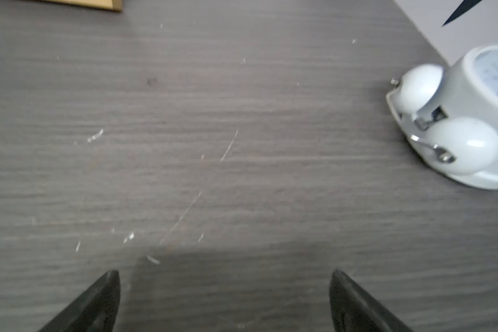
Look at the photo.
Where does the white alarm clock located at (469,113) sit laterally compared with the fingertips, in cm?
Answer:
14.8 cm right
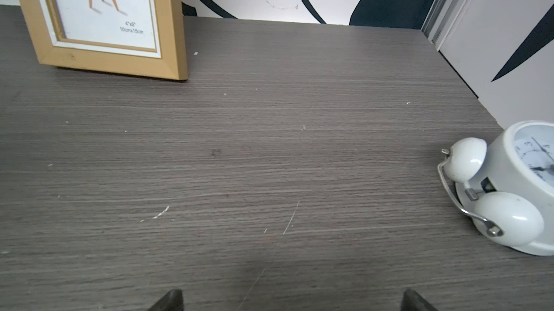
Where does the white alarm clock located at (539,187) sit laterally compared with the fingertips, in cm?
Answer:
15.1 cm right
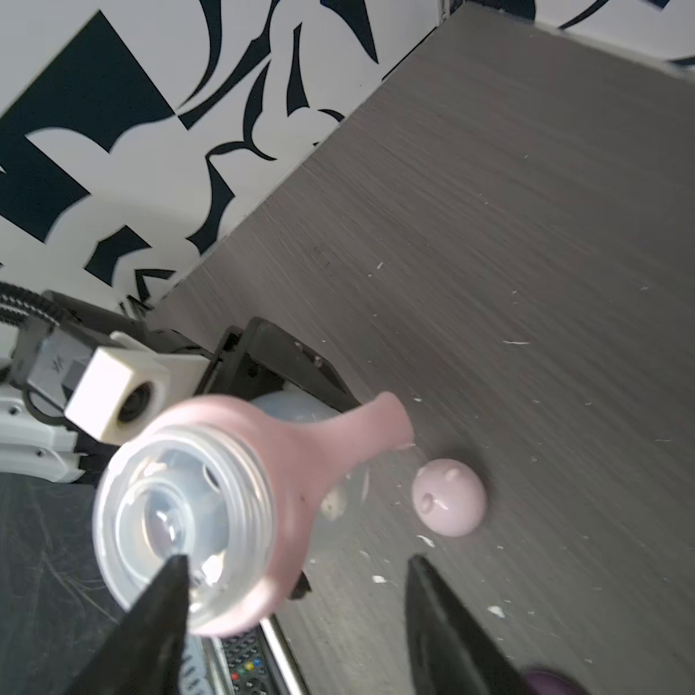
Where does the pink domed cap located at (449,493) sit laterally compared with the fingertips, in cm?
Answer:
12.8 cm right
